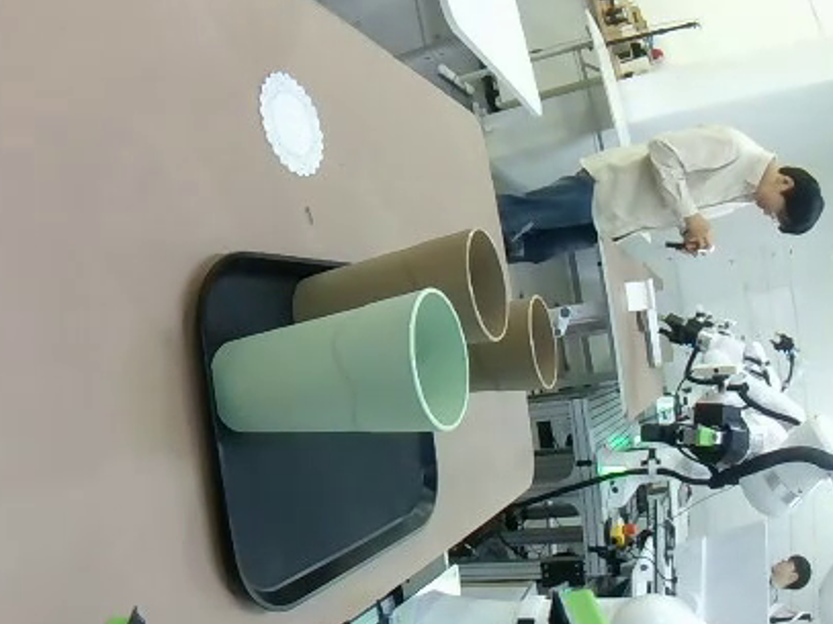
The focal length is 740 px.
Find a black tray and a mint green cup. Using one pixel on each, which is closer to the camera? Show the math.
Black tray: at (314, 502), depth ≈ 58.8 cm
Mint green cup: at (381, 365), depth ≈ 41.9 cm
Compare the depths: 41.9 < 58.8
Answer: mint green cup
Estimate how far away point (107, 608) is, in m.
0.398
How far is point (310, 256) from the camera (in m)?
0.610
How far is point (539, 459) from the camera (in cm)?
259.7
